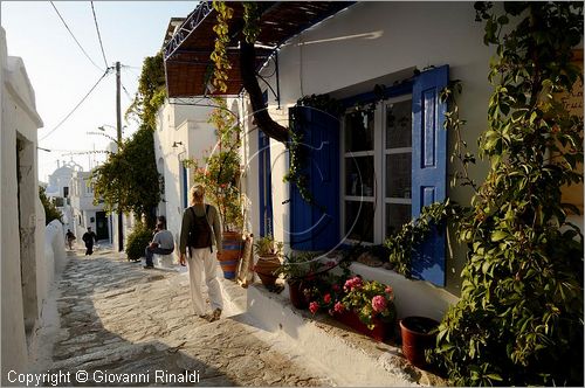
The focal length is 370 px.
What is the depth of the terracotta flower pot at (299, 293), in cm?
398.7
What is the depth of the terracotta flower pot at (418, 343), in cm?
278.1
